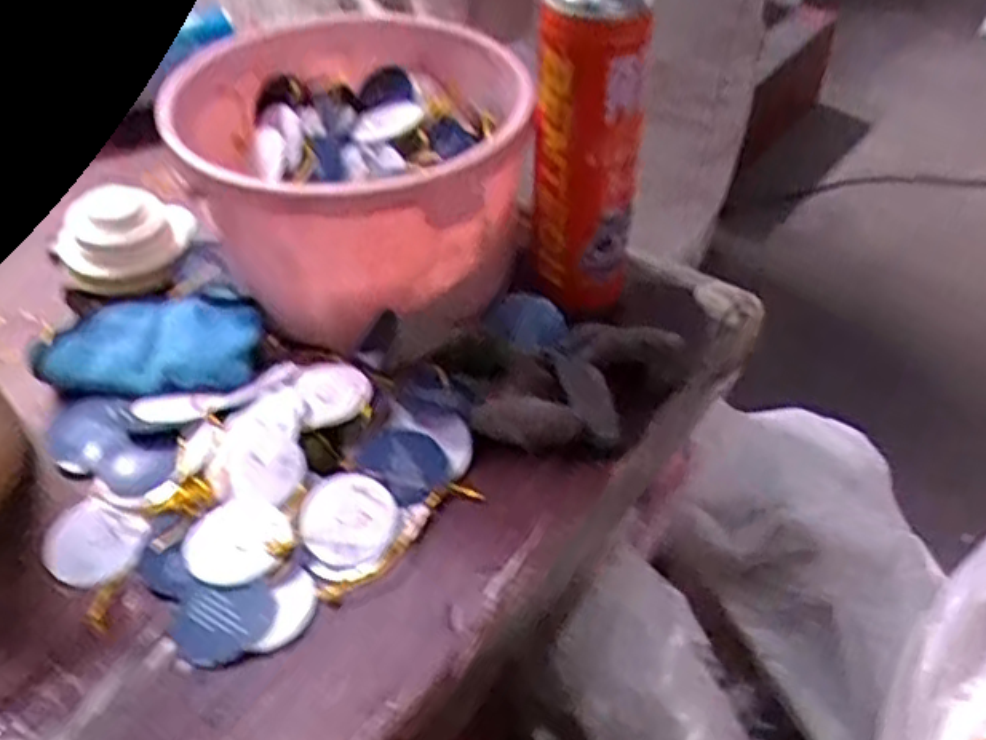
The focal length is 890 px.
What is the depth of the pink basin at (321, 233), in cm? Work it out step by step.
Endpoints: (154, 124), (532, 124)
Actual size ≈ 24.9 cm
Apparent size = 532 - 154 = 378 px
Depth = focal length * actual size / apparent size = 890 * 24.9 / 378 = 58.6 cm
